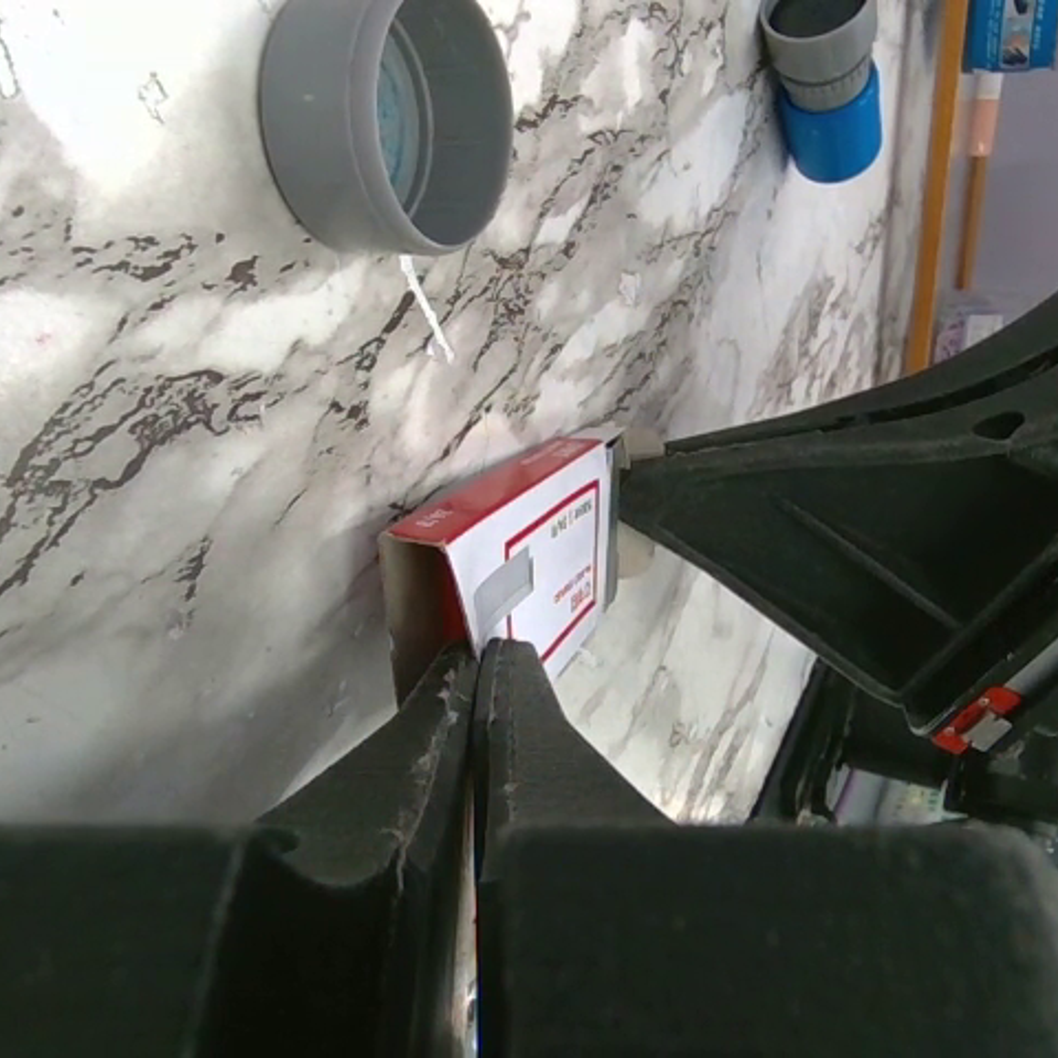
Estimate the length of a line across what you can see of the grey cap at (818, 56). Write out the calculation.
Actual size ≈ 2.7 cm
Opposite edges: (770, 56), (869, 56)
Size in pixels = 869 - 770 = 99 px
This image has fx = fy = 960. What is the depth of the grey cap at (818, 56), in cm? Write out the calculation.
Distance from the camera = focal length · actual size / size in pixels = 960 · 2.7 / 99 = 26.2 cm
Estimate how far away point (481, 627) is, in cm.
14.5
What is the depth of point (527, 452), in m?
0.185
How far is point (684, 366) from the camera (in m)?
0.253
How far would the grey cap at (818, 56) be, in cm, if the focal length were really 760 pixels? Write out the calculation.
Distance from the camera = focal length · actual size / size in pixels = 760 · 2.7 / 99 = 20.7 cm
